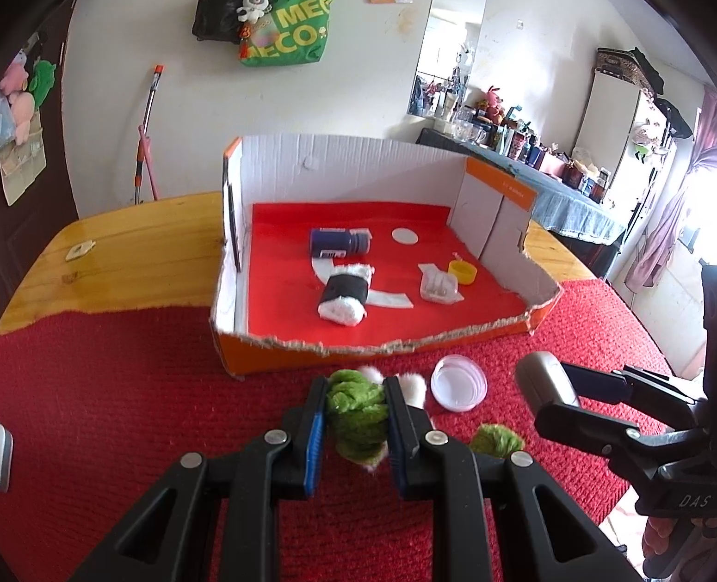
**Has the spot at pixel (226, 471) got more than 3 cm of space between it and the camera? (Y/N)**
Y

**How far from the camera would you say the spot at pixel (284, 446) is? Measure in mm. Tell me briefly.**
The range from the camera to the spot at pixel (284, 446) is 71 mm.

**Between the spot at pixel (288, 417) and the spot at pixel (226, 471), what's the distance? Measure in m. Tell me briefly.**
The spot at pixel (288, 417) and the spot at pixel (226, 471) are 0.031 m apart.

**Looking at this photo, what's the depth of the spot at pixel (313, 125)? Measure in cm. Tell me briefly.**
The z-distance from the camera to the spot at pixel (313, 125) is 112.6 cm.

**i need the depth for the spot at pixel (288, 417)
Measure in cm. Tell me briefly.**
The camera is separated from the spot at pixel (288, 417) by 9.0 cm.

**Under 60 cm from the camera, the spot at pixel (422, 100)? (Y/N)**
N

